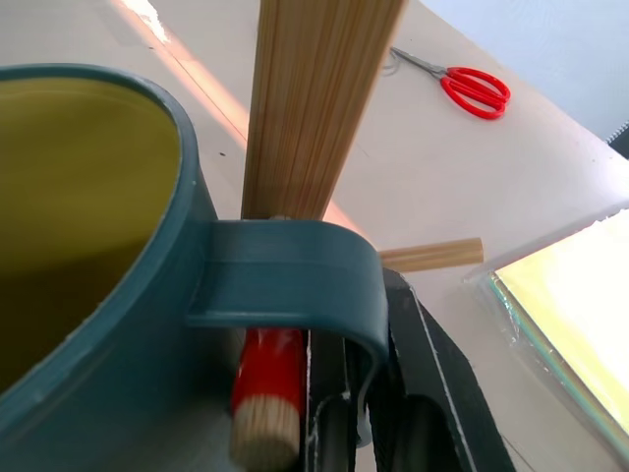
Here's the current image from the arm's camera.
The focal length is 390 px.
Prompt: From where this photo was taken, how far away is the red-tipped peg at x=264, y=394?
Response: Approx. 2.2in.

Prompt: Give the 3D distance separating the red-tipped peg at x=264, y=394 and the spot at pixel x=325, y=258.
Response: Approx. 0.9in.

Prompt: What depth would a depth sensor at the camera report for the spot at pixel x=511, y=256?
Response: Approx. 12.7in.

Prompt: If I'm looking through this camera, how far away is the spot at pixel x=114, y=101?
Response: Approx. 3.0in.

Prompt: From the camera, how far is the spot at pixel x=256, y=234?
Response: Approx. 2.6in.

Prompt: What's the depth of the spot at pixel x=325, y=70 in this frame?
Response: Approx. 3.3in.

